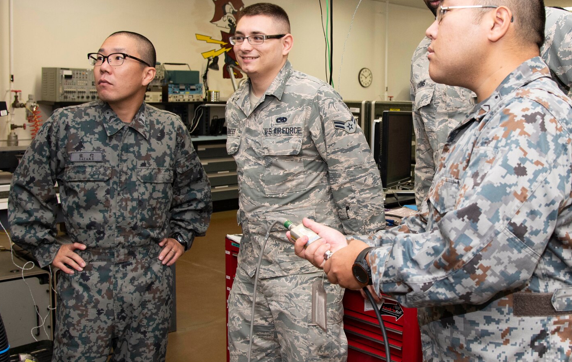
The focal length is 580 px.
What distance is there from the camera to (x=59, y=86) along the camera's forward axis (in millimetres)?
5971

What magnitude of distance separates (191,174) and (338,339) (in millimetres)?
841

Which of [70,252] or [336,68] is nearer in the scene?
[70,252]

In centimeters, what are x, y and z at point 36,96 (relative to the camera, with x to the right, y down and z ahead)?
(-277, -93, 630)

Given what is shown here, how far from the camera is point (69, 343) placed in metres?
1.89

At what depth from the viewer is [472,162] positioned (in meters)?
0.99

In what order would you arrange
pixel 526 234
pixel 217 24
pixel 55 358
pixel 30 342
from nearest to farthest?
1. pixel 526 234
2. pixel 55 358
3. pixel 30 342
4. pixel 217 24

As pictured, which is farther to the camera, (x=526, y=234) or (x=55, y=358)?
(x=55, y=358)

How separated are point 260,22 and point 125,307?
1.08 m

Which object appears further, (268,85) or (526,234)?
(268,85)

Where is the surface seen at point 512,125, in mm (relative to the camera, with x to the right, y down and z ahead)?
(378, -94, 972)

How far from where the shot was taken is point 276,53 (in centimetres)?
201

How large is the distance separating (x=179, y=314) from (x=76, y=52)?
409cm

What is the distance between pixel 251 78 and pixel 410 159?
172 centimetres

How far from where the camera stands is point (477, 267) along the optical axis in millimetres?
949

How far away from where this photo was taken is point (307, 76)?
6.78 feet

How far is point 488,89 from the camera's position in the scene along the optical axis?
3.72ft

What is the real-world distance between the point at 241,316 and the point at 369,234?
0.52 meters

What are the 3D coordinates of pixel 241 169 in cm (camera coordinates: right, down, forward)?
(-16, -4, 204)

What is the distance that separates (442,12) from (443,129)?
101cm

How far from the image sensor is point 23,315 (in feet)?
9.01

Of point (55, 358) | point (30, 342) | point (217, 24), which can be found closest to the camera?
point (55, 358)

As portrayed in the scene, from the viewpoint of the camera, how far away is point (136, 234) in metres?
2.01
